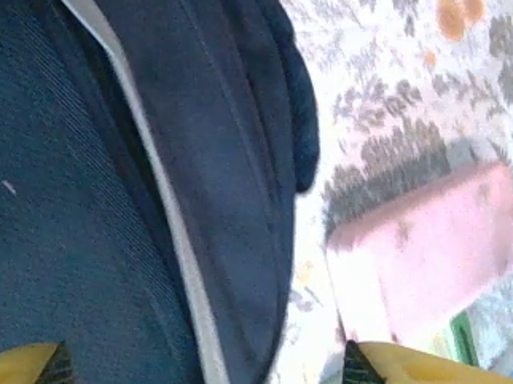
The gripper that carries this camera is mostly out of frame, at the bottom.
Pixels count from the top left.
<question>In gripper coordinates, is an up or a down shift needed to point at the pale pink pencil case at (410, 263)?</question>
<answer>Down.</answer>
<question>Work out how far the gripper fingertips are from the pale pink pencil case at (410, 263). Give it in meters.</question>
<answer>Roughly 0.344 m.</answer>
